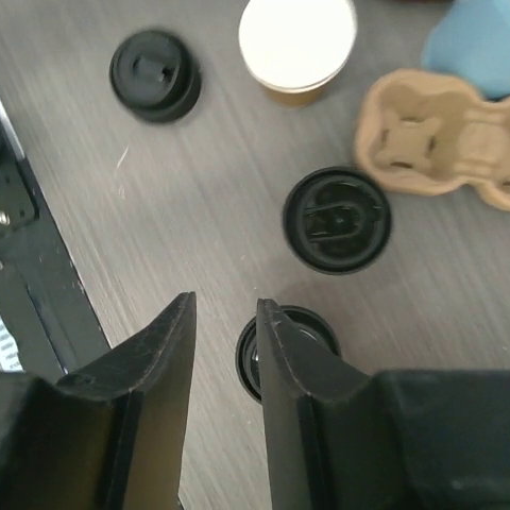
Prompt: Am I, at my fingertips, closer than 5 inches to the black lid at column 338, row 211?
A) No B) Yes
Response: A

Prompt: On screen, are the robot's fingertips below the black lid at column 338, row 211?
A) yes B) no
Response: A

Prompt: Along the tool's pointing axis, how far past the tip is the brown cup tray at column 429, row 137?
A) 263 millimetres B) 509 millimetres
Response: A

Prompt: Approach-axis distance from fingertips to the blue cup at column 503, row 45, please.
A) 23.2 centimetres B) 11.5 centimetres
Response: A

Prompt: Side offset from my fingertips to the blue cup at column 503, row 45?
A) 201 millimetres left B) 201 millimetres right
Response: B

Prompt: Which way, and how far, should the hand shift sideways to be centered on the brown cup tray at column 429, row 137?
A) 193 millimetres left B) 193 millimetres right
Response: B

